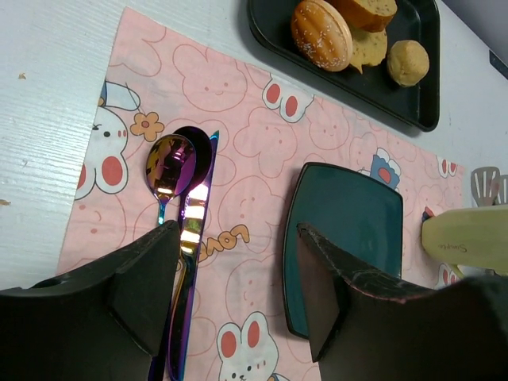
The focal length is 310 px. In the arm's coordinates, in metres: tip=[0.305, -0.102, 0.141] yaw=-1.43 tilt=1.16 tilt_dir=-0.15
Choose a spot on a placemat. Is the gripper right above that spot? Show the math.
Placemat: pixel (168, 82)
Going straight down, the gripper lands at: (157, 237)
Offset right in the image ~ 0.000 m
Offset up in the image ~ 0.134 m
Image right, in the arm's axes = (cos(yaw), sin(yaw)) = (cos(-1.43), sin(-1.43)) = (0.140, -0.990)
Image up, in the arm's axes = (-sin(yaw), cos(yaw)) = (0.990, 0.140)
Move = offset right * image right + offset up * image up = 0.000 * (0.140, -0.990) + 0.134 * (0.990, 0.140) = (0.133, 0.019) m
New position = tip + move = (0.305, -0.102) + (0.133, 0.019) = (0.438, -0.083) m
Length of the move = sqrt(0.133**2 + 0.019**2) = 0.134 m
Lined up (within 0.02 m)? 0.134 >= 0.02, so no
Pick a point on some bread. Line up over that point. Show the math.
Bread: pixel (320, 31)
Going straight down, the gripper lands at: (157, 237)
Offset right in the image ~ 0.137 m
Offset up in the image ~ 0.210 m
Image right, in the arm's axes = (cos(yaw), sin(yaw)) = (cos(-1.43), sin(-1.43)) = (0.140, -0.990)
Image up, in the arm's axes = (-sin(yaw), cos(yaw)) = (0.990, 0.140)
Move = offset right * image right + offset up * image up = 0.137 * (0.140, -0.990) + 0.210 * (0.990, 0.140) = (0.227, -0.106) m
New position = tip + move = (0.305, -0.102) + (0.227, -0.106) = (0.532, -0.208) m
Length of the move = sqrt(0.227**2 + (-0.106)**2) = 0.251 m
Lined up already (within 0.02 m)? 0.251 >= 0.02, so no
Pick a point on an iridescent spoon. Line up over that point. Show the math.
Iridescent spoon: pixel (171, 156)
Going straight down, the gripper lands at: (157, 237)
Offset right in the image ~ -0.003 m
Offset up in the image ~ 0.059 m
Image right, in the arm's axes = (cos(yaw), sin(yaw)) = (cos(-1.43), sin(-1.43)) = (0.140, -0.990)
Image up, in the arm's axes = (-sin(yaw), cos(yaw)) = (0.990, 0.140)
Move = offset right * image right + offset up * image up = -0.003 * (0.140, -0.990) + 0.059 * (0.990, 0.140) = (0.058, 0.011) m
New position = tip + move = (0.305, -0.102) + (0.058, 0.011) = (0.363, -0.091) m
Length of the move = sqrt(0.058**2 + 0.011**2) = 0.059 m
Lined up already (within 0.02 m)? 0.059 >= 0.02, so no
